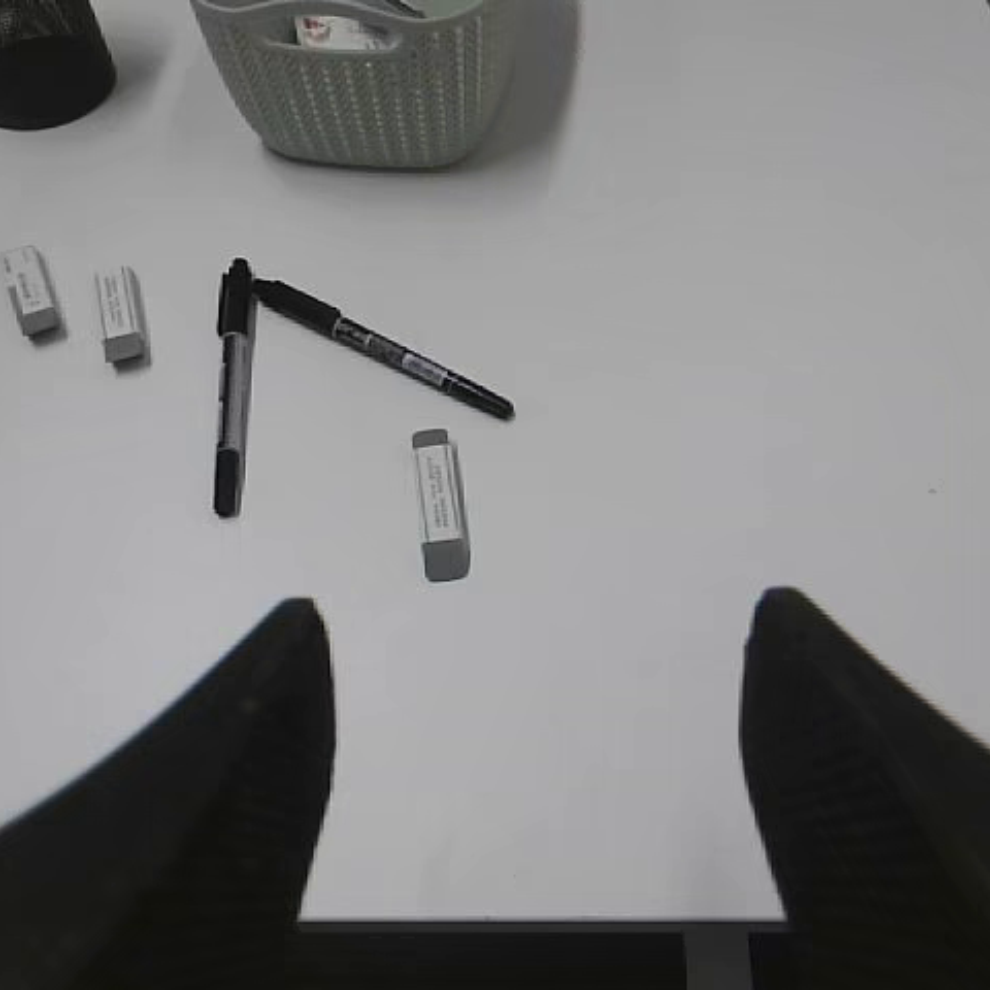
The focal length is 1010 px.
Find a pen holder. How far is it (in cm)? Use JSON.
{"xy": [34, 62], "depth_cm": 52.6}
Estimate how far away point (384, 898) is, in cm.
31.9
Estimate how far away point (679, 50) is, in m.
0.58
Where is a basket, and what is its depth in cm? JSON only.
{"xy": [413, 104], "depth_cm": 48.1}
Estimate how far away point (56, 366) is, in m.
0.45
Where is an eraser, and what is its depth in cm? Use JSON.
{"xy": [446, 535], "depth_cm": 38.3}
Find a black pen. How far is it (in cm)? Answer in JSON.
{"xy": [281, 298], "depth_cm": 46.3}
